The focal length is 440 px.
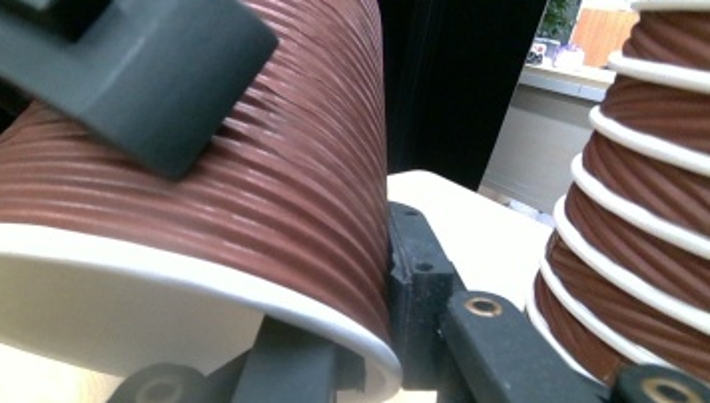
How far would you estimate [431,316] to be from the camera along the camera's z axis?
0.253 ft

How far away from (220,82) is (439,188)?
57.8 cm

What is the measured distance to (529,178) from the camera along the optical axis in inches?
68.65

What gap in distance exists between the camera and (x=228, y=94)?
0.07 m

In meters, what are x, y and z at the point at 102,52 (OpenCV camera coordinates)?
(-0.036, -0.021, 0.059)

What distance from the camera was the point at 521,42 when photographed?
1.31 meters

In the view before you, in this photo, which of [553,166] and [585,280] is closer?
[585,280]

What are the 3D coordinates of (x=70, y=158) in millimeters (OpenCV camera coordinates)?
(-40, -6, 58)

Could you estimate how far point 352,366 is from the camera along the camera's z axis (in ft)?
0.25

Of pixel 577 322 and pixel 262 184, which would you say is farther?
pixel 577 322

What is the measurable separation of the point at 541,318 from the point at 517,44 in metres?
1.34

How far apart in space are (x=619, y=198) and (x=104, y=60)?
11.4 centimetres

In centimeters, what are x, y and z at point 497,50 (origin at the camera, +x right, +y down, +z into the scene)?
(40.5, -43.0, 127.2)

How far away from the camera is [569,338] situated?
0.389 ft

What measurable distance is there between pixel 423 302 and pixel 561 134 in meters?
1.75

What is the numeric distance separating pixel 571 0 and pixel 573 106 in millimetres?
600

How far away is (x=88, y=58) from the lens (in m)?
0.06

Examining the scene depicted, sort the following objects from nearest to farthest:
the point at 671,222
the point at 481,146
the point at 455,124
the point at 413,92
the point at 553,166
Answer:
the point at 671,222, the point at 413,92, the point at 455,124, the point at 481,146, the point at 553,166

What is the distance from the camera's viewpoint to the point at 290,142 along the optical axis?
2.82 inches

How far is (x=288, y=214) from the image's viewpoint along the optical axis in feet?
0.21

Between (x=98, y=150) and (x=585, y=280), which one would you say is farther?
(x=585, y=280)

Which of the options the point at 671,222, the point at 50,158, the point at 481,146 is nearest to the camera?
the point at 50,158
